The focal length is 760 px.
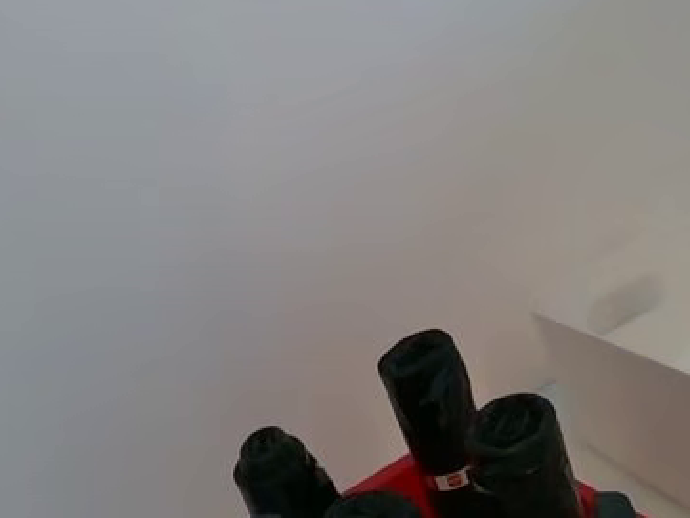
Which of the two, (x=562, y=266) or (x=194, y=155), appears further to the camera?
(x=562, y=266)

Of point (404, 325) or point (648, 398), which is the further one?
point (404, 325)

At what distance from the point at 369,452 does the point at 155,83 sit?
1.009 ft

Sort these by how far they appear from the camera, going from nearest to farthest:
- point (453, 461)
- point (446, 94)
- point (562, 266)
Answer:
point (453, 461) → point (446, 94) → point (562, 266)

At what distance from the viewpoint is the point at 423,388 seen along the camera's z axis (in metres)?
0.387

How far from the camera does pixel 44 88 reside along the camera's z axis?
45.1cm

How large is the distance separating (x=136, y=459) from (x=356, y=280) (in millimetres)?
193

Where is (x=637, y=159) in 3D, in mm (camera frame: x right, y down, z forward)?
(260, -88, 653)

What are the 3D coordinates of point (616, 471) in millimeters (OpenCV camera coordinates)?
(188, 147, 504)

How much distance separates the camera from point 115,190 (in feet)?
1.557

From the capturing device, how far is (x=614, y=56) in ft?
2.054

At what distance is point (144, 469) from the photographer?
0.504 m

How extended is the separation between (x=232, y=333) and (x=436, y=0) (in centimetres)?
27.9

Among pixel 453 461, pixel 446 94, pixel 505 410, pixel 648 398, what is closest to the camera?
pixel 505 410

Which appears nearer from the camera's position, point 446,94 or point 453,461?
point 453,461

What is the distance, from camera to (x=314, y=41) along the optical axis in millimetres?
515

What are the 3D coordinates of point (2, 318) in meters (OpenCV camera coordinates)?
(-0.200, 0.035, 0.457)

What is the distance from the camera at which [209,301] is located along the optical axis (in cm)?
50.8

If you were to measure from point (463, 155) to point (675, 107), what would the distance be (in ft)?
0.764

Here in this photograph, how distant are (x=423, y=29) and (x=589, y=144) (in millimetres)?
183

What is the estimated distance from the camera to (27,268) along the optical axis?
0.459m

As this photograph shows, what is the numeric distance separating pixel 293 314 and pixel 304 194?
0.278 ft

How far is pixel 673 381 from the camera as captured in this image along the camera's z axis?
0.399 m
